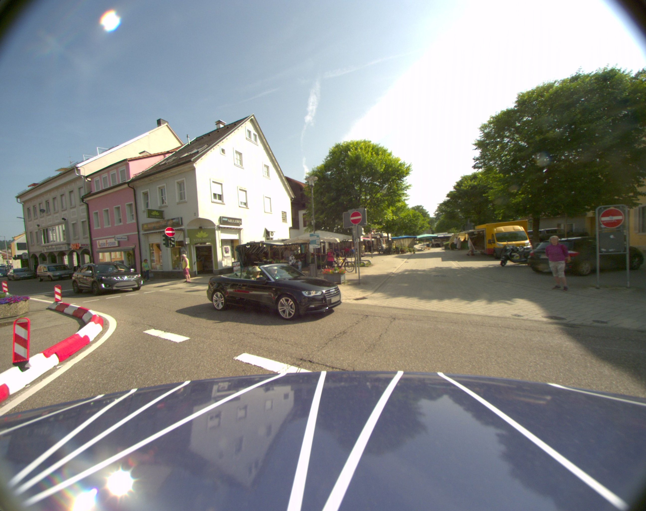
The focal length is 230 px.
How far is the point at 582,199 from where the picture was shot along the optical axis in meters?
10.5

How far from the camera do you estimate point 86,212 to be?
73.6ft

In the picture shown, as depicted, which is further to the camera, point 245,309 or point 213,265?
point 213,265

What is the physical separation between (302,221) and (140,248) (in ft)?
53.6

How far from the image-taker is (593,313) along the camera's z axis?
5786mm

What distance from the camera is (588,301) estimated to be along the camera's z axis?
21.9 feet

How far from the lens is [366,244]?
38.6m

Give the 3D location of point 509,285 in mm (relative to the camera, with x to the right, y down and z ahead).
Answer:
(7482, 1127, 9190)

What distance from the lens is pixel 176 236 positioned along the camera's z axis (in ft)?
53.2

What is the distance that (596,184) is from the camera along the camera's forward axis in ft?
33.6

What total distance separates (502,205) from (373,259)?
13.7 m

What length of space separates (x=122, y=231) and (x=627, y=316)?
28469 millimetres

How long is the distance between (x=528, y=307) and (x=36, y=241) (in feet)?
164

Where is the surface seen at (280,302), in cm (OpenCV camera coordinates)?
(-112, 112, 571)

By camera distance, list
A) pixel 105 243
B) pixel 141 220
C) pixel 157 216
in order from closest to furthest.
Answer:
pixel 157 216 → pixel 141 220 → pixel 105 243

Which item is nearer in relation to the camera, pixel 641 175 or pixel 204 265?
pixel 641 175

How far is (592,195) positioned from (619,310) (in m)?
7.80

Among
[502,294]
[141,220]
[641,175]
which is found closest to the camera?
[502,294]

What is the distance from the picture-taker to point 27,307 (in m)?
7.57

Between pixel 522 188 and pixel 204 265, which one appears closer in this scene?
pixel 522 188

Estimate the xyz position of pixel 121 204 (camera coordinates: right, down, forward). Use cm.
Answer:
(-1715, -453, 1913)

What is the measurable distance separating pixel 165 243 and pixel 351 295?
14.9 meters

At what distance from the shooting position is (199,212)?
14844 millimetres
